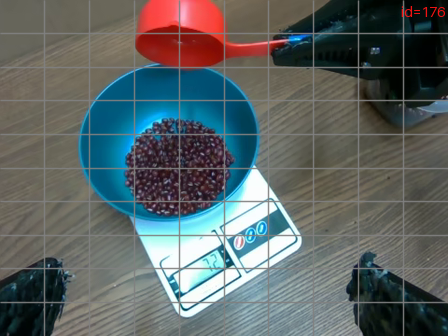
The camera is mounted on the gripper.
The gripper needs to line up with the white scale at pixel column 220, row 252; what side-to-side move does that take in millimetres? right 10
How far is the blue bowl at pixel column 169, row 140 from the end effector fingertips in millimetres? 261
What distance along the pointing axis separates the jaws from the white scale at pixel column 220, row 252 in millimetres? 177
